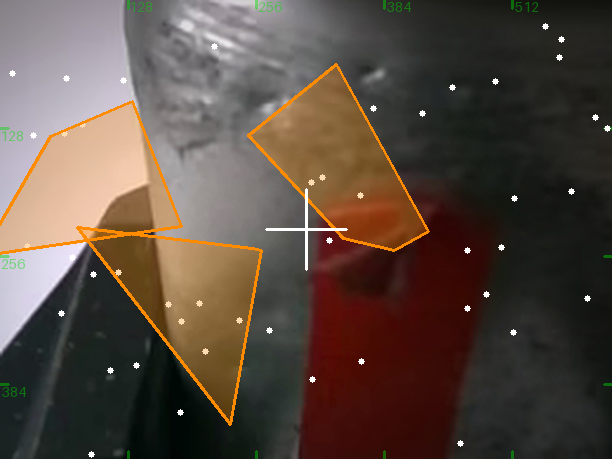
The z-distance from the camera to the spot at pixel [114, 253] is 7 centimeters.
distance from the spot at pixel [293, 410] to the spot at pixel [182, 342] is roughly 1 centimeter
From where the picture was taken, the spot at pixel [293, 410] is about 6 centimeters away.
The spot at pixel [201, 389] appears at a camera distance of 7 centimeters.
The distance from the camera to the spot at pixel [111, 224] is 8 centimeters.
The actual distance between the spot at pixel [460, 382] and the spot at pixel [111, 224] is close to 3 centimeters.
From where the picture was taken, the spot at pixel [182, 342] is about 7 centimeters away.
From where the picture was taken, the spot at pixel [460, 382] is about 6 centimeters away.
